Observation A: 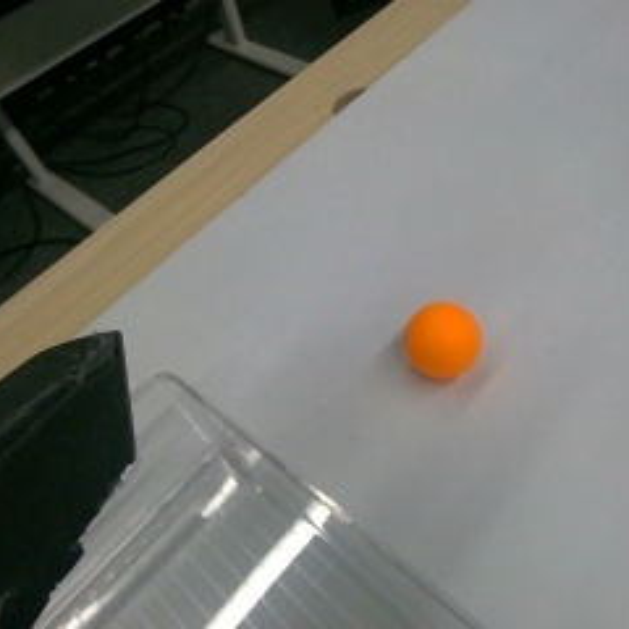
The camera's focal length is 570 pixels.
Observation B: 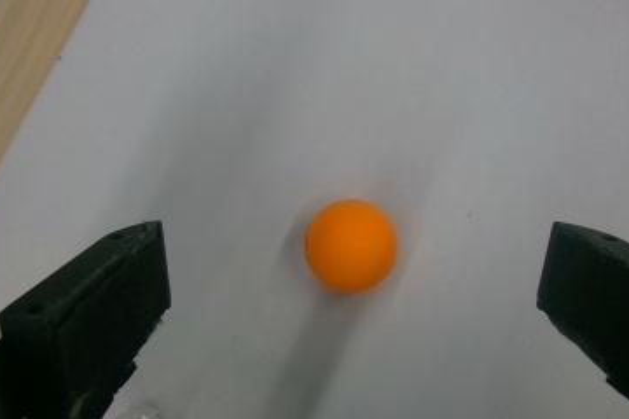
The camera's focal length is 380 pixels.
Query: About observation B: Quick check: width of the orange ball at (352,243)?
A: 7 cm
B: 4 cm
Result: B
